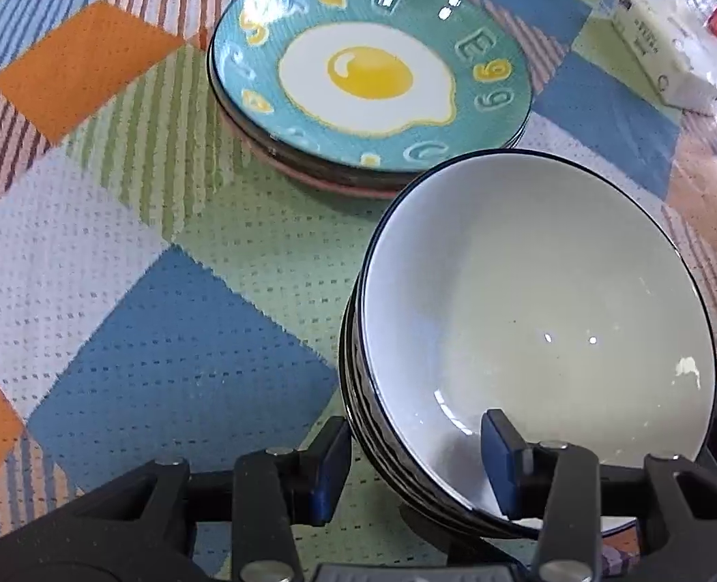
How far does the camera sit from the point at (509, 212)? Give it in millimeters.
Estimated at 164mm.
How much farther off is the point at (52, 141) than the point at (54, 349)? Give it in millimeters.
It's 56mm deeper.
What distance separates the point at (690, 327) from the camera? Give it in millimeters.
About 147mm from the camera.
Give the depth of the point at (237, 303) relative to the camera. Give it in millimeters.
257mm.
Which is at a greater distance from the camera, the point at (620, 222) or the point at (69, 492)?
The point at (69, 492) sits farther back.
